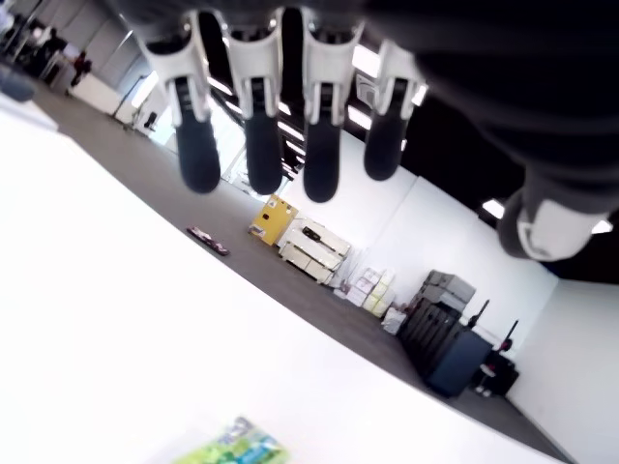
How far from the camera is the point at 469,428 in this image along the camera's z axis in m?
0.46

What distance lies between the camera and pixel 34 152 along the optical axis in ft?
1.27

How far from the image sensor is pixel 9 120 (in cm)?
39.0

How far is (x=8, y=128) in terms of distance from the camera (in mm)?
370

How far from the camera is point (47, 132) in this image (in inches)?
18.85

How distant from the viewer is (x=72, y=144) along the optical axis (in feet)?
1.73

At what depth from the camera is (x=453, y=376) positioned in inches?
154.02
